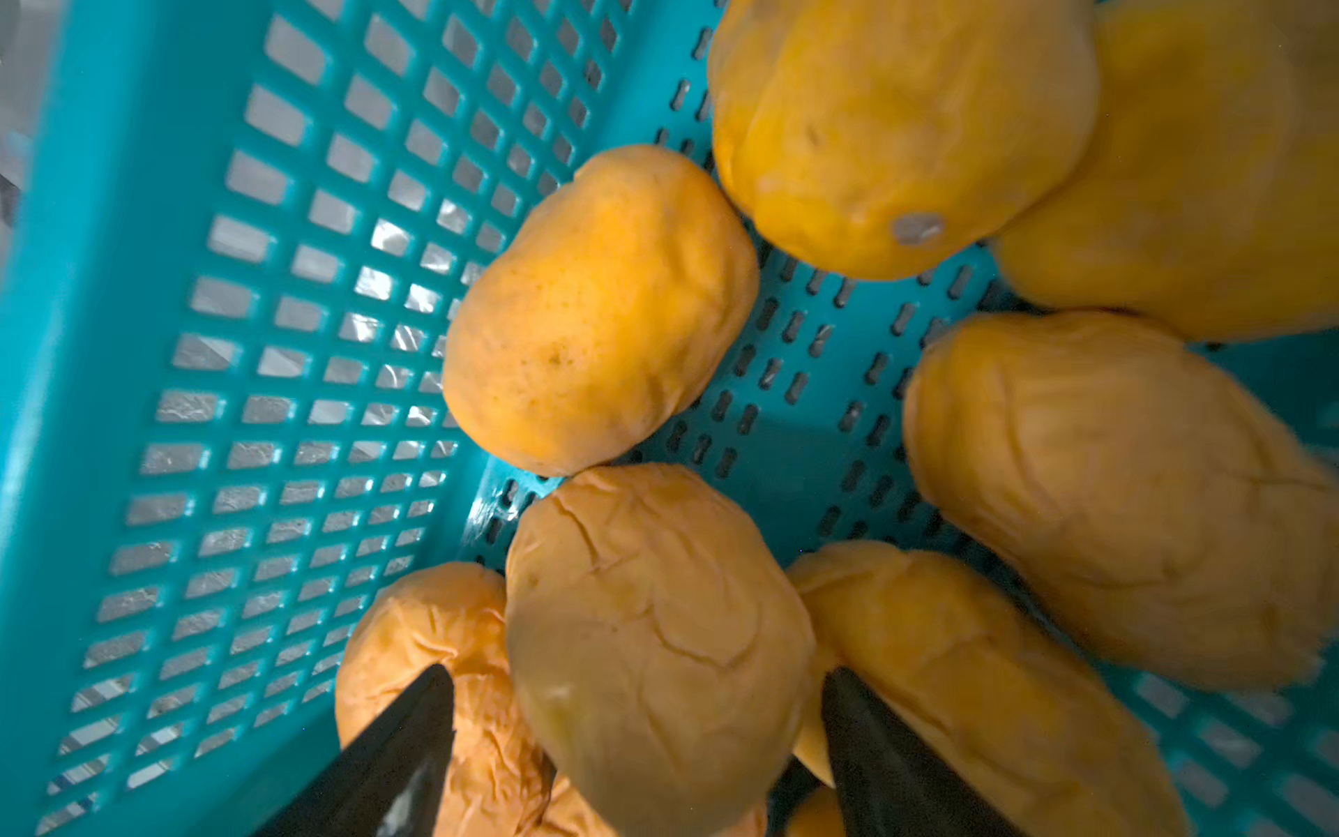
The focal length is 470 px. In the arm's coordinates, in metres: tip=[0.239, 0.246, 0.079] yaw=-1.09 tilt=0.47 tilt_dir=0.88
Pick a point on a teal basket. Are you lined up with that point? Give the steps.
Teal basket: pixel (295, 161)
Where the gripper would land: (648, 686)
Offset right in the image ≈ -0.060 m
Offset up in the image ≈ 0.093 m
Image right, in the arm's axes = (cos(yaw), sin(yaw)) = (cos(-1.09), sin(-1.09)) = (0.462, -0.887)
Image up, in the arm's axes = (-sin(yaw), cos(yaw)) = (0.887, 0.462)
Move = offset right × image right + offset up × image up = -0.060 × (0.462, -0.887) + 0.093 × (0.887, 0.462) = (0.055, 0.096) m
Goal = tip + move = (0.239, 0.246) + (0.055, 0.096) = (0.294, 0.342) m
Length of the move = √(0.055² + 0.096²) = 0.111 m
Lined up (within 0.02 m)? 0.111 ≥ 0.02, so no
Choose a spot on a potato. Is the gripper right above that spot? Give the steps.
Potato: pixel (657, 620)
Where the gripper would land: (648, 686)
Offset right in the image ≈ 0.004 m
Offset up in the image ≈ 0.016 m
Image right, in the arm's axes = (cos(yaw), sin(yaw)) = (cos(-1.09), sin(-1.09)) = (0.462, -0.887)
Image up, in the arm's axes = (-sin(yaw), cos(yaw)) = (0.887, 0.462)
Move = offset right × image right + offset up × image up = 0.004 × (0.462, -0.887) + 0.016 × (0.887, 0.462) = (0.016, 0.004) m
Goal = tip + move = (0.239, 0.246) + (0.016, 0.004) = (0.255, 0.250) m
Length of the move = √(0.016² + 0.004²) = 0.016 m
Lined up (within 0.02 m)? 0.016 < 0.02, so yes
